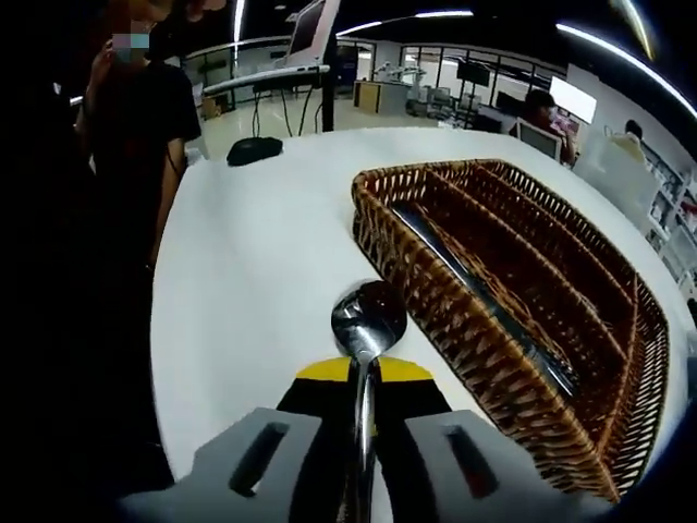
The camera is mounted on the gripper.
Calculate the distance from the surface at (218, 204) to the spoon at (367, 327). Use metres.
0.234 metres

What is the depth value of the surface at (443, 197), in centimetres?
20.2 centimetres

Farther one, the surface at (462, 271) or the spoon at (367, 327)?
the surface at (462, 271)

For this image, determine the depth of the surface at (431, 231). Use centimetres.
17.8 centimetres

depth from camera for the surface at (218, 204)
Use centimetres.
23.6 centimetres

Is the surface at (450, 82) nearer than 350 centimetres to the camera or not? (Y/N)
N

